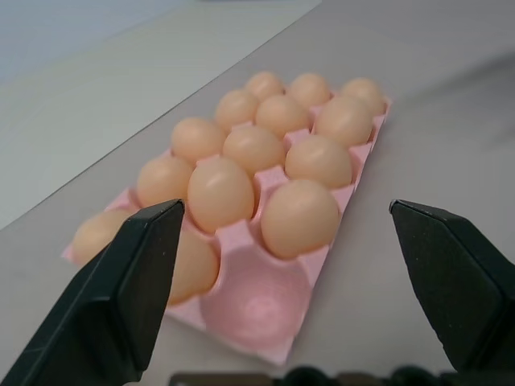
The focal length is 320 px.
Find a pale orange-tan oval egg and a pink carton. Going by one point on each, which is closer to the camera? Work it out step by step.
Pale orange-tan oval egg: at (315, 158), depth ≈ 19.0 cm
Pink carton: at (254, 309), depth ≈ 16.2 cm
Comparison: 16.2 < 19.0
Answer: pink carton
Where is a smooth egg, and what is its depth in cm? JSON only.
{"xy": [197, 138], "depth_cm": 22.8}
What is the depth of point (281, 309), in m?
0.156
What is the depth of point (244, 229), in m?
0.174
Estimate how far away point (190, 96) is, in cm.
38.4
